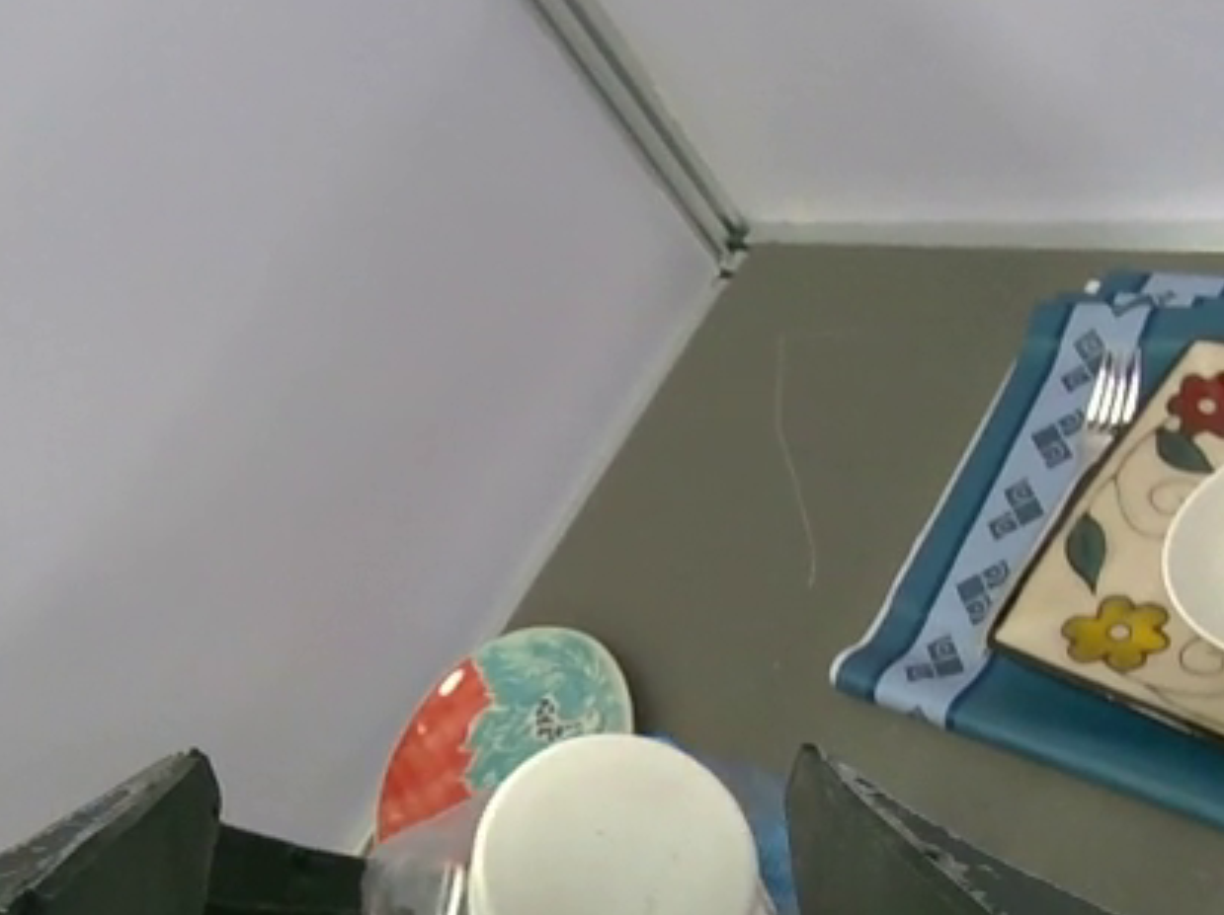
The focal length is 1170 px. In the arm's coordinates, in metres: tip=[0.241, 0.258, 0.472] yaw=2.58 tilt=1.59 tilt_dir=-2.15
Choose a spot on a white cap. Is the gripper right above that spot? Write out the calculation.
White cap: at (617, 883)
Spot straight below the gripper: (604, 852)
Gap right in the image ≈ 0.000 m
Gap up in the image ≈ -0.004 m
Image right, in the arm's axes = (cos(yaw), sin(yaw)) = (cos(2.58), sin(2.58)) = (-0.846, 0.533)
Image up, in the arm's axes = (-sin(yaw), cos(yaw)) = (-0.533, -0.846)
Move = gap right × image right + gap up × image up = 0.000 × (-0.846, 0.533) + (-0.004) × (-0.533, -0.846) = (0.002, 0.003) m
Target = tip + move = (0.241, 0.258) + (0.002, 0.003) = (0.243, 0.261) m
Length of the move = √(0.002² + 0.003²) = 0.004 m
Lined up (within 0.02 m)? 0.004 < 0.02, so yes
